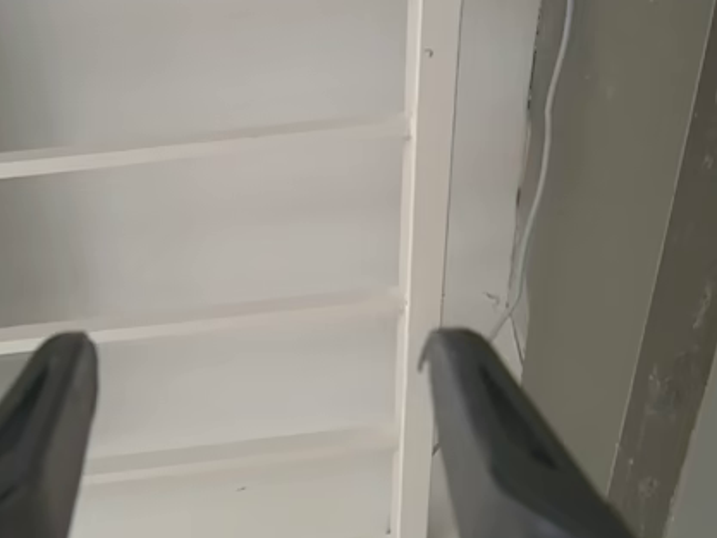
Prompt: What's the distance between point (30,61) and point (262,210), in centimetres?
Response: Straight line: 33.6 centimetres.

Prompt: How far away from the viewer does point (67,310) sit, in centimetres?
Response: That's 108.7 centimetres.

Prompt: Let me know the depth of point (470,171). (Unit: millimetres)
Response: The camera is 1075 millimetres from point (470,171).

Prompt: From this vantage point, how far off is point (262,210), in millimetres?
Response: It's 1077 millimetres away.

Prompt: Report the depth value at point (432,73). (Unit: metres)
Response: Maybe 0.771 metres.

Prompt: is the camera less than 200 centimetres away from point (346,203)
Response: yes

